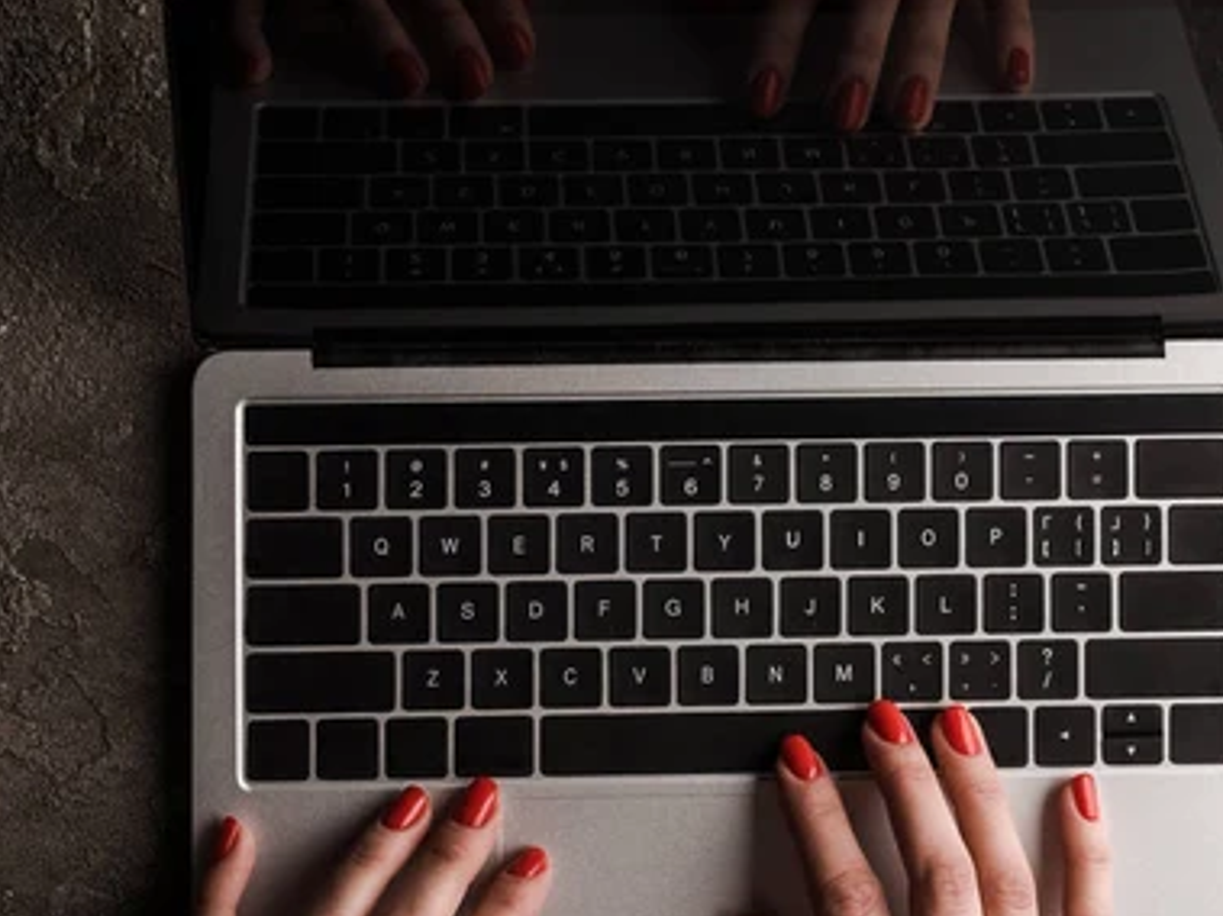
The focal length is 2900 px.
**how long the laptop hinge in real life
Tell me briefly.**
Around 24.0 cm long.

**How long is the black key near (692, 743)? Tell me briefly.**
Looks like 9.0 cm.

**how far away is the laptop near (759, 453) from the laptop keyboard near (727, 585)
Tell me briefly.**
That's roughly 3.8 cm.

